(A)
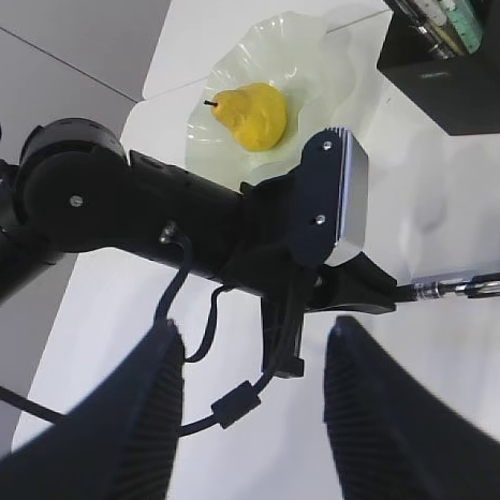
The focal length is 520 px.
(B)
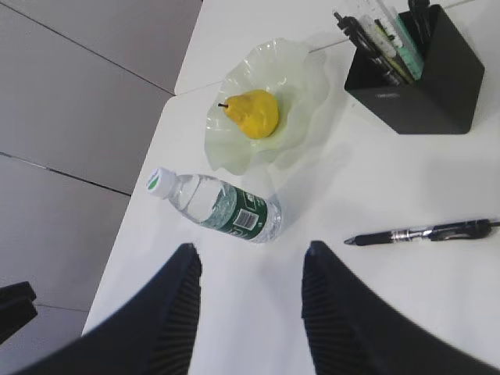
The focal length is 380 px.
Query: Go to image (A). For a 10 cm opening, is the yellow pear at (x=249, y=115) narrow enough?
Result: yes
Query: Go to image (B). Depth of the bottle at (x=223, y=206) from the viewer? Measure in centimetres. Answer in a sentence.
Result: I'd say 44.1 cm.
